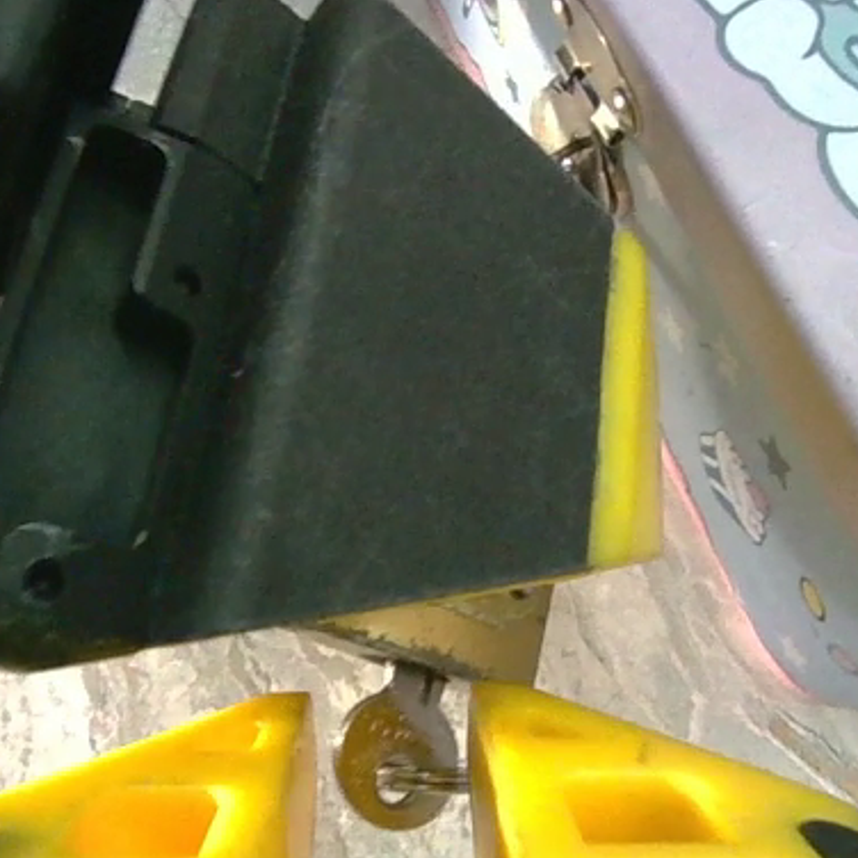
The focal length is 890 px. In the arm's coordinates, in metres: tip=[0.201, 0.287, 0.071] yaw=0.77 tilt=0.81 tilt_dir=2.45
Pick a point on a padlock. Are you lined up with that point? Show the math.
Padlock: pixel (439, 640)
Where the gripper would land, going straight down: (395, 730)
Error right in the picture ≈ 0.005 m
Error up in the picture ≈ 0.009 m
Picture right, in the arm's axes = (cos(yaw), sin(yaw)) = (cos(0.77), sin(0.77)) = (0.718, 0.696)
Picture up, in the arm's axes = (-sin(yaw), cos(yaw)) = (-0.696, 0.718)
Move = error right * picture right + error up * picture up = 0.005 * (0.718, 0.696) + 0.009 * (-0.696, 0.718) = (-0.003, 0.010) m
New position = tip + move = (0.201, 0.287) + (-0.003, 0.010) = (0.198, 0.297) m
Distance to move = sqrt((-0.003)^2 + 0.010^2) = 0.010 m
Lined up (within 0.02 m)? 0.010 < 0.02, so yes
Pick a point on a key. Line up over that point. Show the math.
Key: pixel (393, 776)
Where the gripper would land, going straight down: (395, 730)
Error right in the picture ≈ 0.000 m
Error up in the picture ≈ -0.004 m
Picture right, in the arm's axes = (cos(yaw), sin(yaw)) = (cos(0.77), sin(0.77)) = (0.718, 0.696)
Picture up, in the arm's axes = (-sin(yaw), cos(yaw)) = (-0.696, 0.718)
Move = error right * picture right + error up * picture up = 0.000 * (0.718, 0.696) + (-0.004) * (-0.696, 0.718) = (0.003, -0.003) m
New position = tip + move = (0.201, 0.287) + (0.003, -0.003) = (0.204, 0.284) m
Distance to move = sqrt(0.003^2 + (-0.003)^2) = 0.004 m
Lined up before moving (within 0.02 m)? 0.004 < 0.02, so yes
